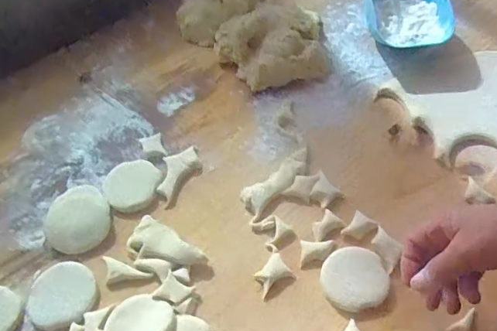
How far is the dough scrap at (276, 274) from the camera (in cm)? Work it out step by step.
Edges: (261, 298), (294, 275)
Real span ≈ 4.4 cm
Span in pixels = √((294 − 261)² + (298 − 275)²) = 40 px
Focal length ≈ 480 px
Distance = focal length × real span / span in pixels = 480 × 4.4 / 40 = 52.8 cm
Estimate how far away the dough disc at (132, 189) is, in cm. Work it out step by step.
Edges: (102, 182), (161, 182)
Real span ≈ 7.3 cm
Span in pixels = 161 − 102 = 59 px
Distance = focal length × real span / span in pixels = 480 × 7.3 / 59 = 59.4 cm
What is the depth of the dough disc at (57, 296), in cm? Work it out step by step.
Edges: (28, 297), (97, 297)
Real span ≈ 7.5 cm
Span in pixels = 97 − 28 = 69 px
Distance = focal length × real span / span in pixels = 480 × 7.5 / 69 = 52.2 cm
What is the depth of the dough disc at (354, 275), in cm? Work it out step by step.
Edges: (319, 279), (390, 279)
Real span ≈ 7.6 cm
Span in pixels = 390 − 319 = 71 px
Distance = focal length × real span / span in pixels = 480 × 7.6 / 71 = 51.4 cm
